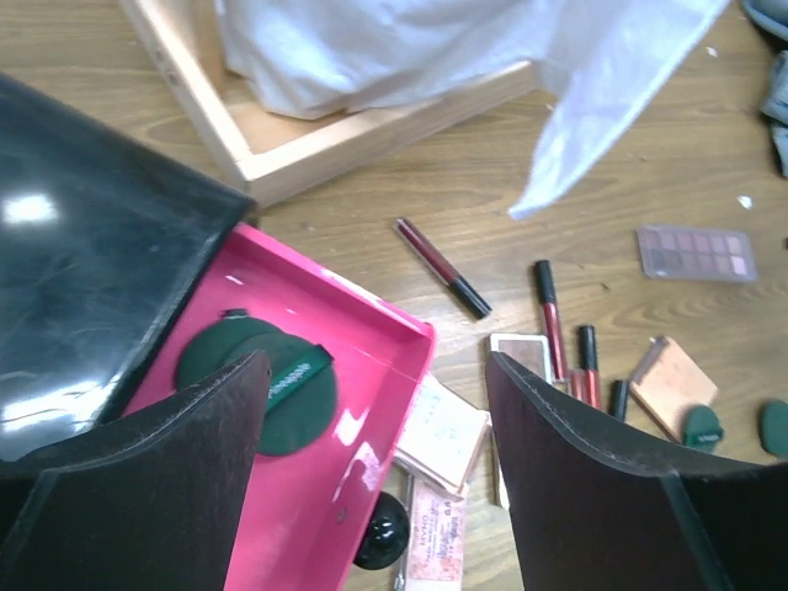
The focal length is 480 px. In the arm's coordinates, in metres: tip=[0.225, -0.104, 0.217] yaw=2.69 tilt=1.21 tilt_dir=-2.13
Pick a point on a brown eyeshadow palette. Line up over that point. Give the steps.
Brown eyeshadow palette: at (674, 253)
Where the gripper would land: (341, 391)
Offset right in the picture ≈ 0.335 m
Offset up in the picture ≈ 0.158 m
Picture right, in the arm's axes = (cos(yaw), sin(yaw)) = (cos(2.69), sin(2.69)) = (-0.900, 0.436)
Picture up, in the arm's axes = (-sin(yaw), cos(yaw)) = (-0.436, -0.900)
Move = offset right × picture right + offset up × picture up = 0.335 × (-0.900, 0.436) + 0.158 × (-0.436, -0.900) = (-0.370, 0.004) m
Target = tip + move = (0.225, -0.104) + (-0.370, 0.004) = (-0.145, -0.100) m
Length of the move = √((-0.370)² + 0.004²) = 0.370 m
Lined up already (within 0.02 m)? 0.370 ≥ 0.02, so no
